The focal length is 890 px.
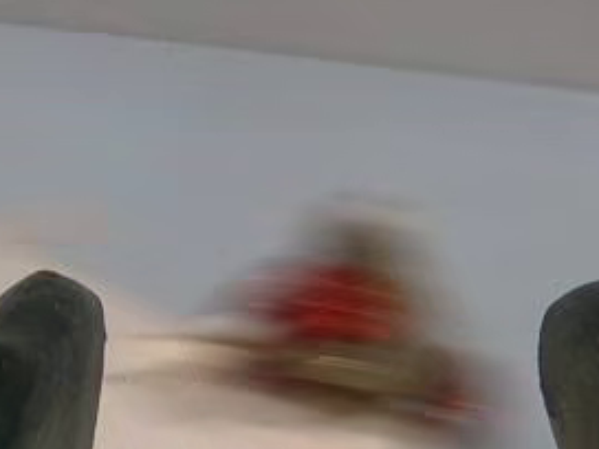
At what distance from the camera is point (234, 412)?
246mm

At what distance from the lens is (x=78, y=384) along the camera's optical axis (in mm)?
86

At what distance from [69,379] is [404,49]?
80.7cm

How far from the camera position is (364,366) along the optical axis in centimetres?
23.4

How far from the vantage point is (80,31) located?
861 millimetres

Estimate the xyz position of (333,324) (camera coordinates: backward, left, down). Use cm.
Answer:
(-23.9, -0.9, 2.7)

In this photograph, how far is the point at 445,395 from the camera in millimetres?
238

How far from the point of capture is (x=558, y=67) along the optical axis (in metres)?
0.859

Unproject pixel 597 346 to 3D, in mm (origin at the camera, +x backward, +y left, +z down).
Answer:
(-90, -30, 12)

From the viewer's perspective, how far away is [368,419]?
24.2cm

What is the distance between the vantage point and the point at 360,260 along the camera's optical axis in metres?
0.244

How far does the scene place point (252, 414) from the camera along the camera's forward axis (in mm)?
246

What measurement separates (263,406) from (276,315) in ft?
0.085

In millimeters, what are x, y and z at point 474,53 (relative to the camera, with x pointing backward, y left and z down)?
(-857, -162, -159)
